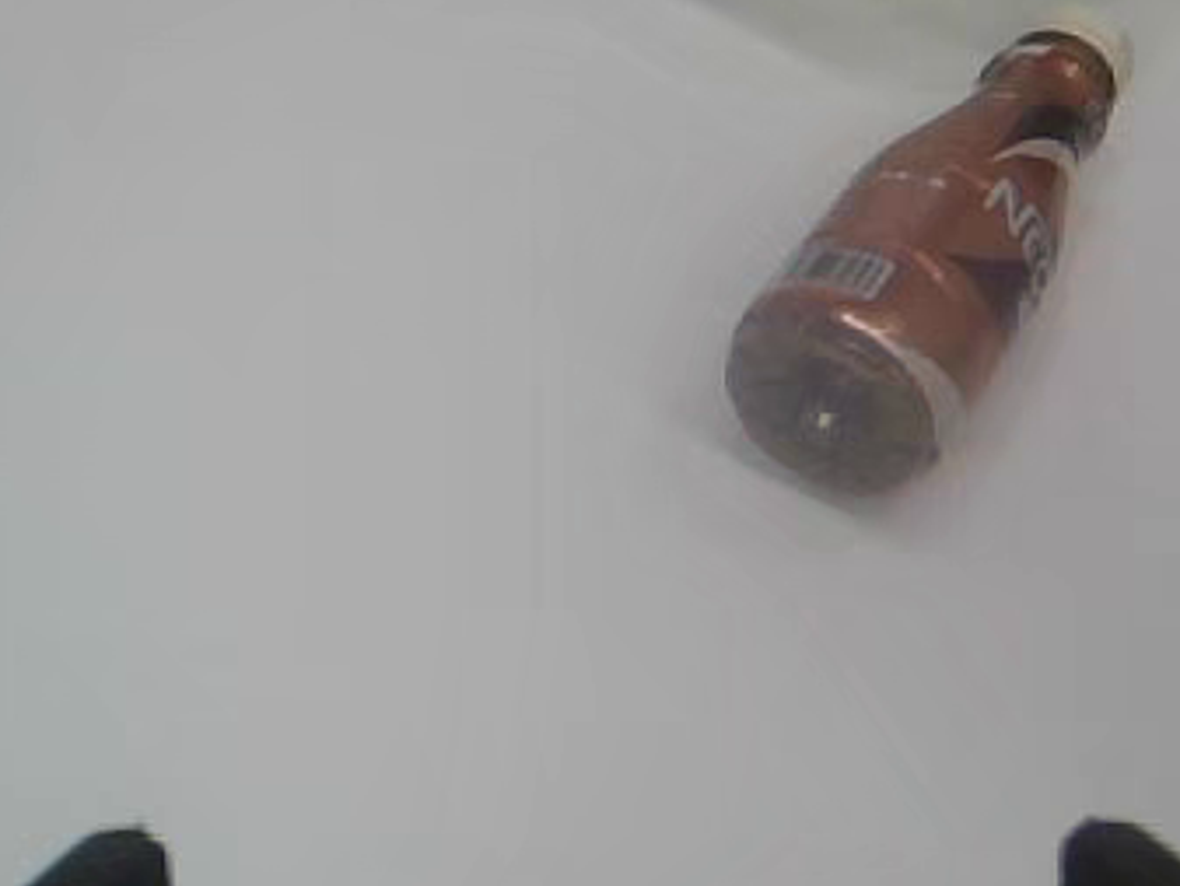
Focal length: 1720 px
- Could you tell me the width of the coffee bottle at pixel <926, 295>?
A. 2.1 in
B. 1.1 in
C. 3.8 in
D. 0.6 in
- A
- how far away is the coffee bottle at pixel <926, 295> from the camera in this shot
A. 26.8 in
B. 15.4 in
- B
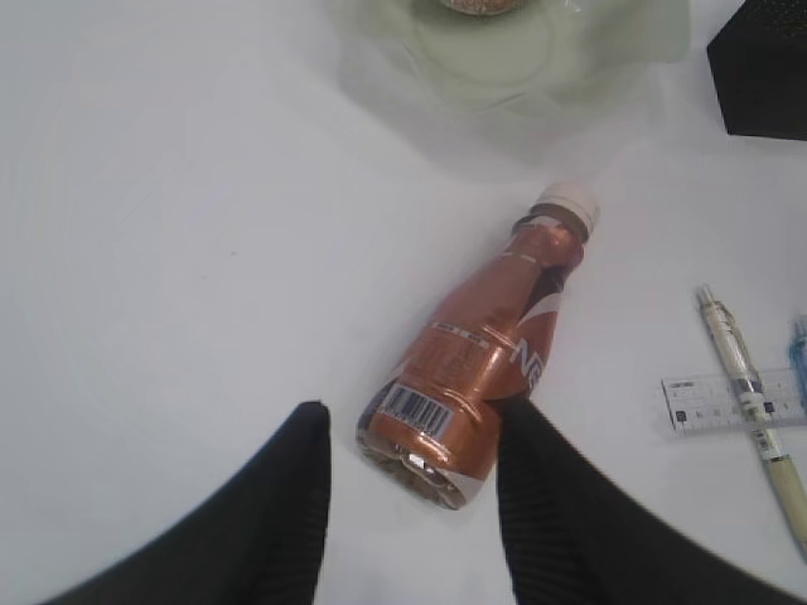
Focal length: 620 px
- how far away is the coffee bottle at pixel <483, 363> from the camera in this shot
A. 6.4 in
B. 9.8 in
- B
